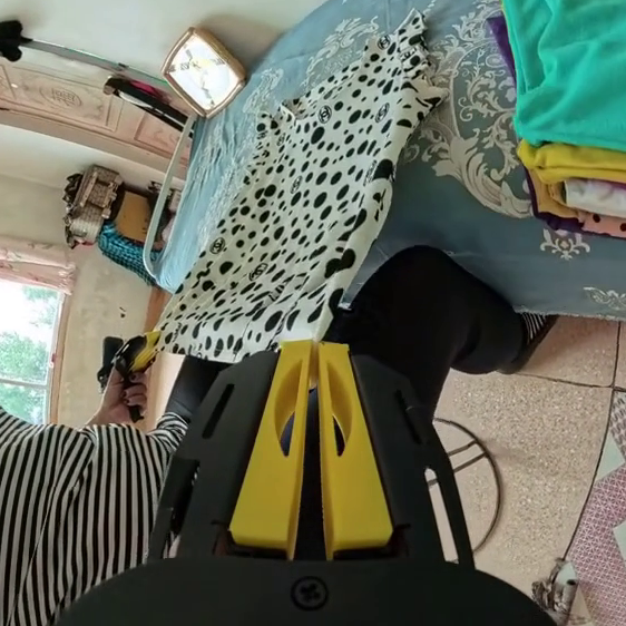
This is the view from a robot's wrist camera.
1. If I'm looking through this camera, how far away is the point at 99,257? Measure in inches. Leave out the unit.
100.7
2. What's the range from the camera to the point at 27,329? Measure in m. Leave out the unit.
2.205
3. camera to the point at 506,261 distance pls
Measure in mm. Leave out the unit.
309
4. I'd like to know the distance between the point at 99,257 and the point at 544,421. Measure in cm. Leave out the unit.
332.6
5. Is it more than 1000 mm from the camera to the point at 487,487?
No.
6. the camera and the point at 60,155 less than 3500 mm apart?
Yes.
